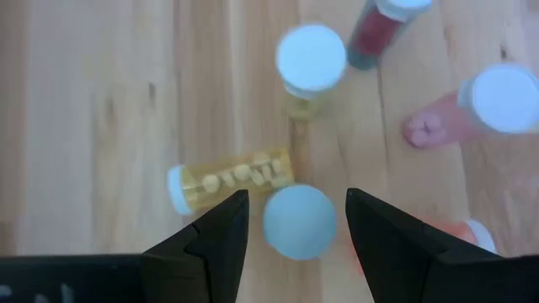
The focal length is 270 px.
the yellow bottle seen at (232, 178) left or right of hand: Left
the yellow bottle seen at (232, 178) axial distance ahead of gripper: 4.8 cm
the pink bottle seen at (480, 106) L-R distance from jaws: 6.6 cm right
